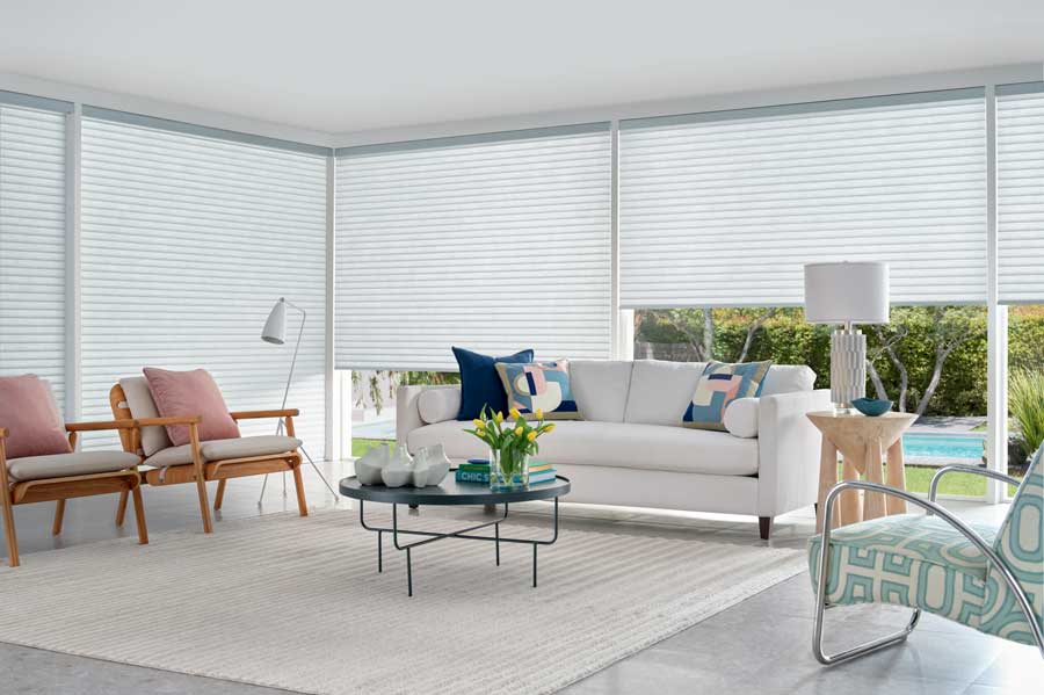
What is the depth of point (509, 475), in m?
4.527
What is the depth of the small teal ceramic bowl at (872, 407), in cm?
523.0
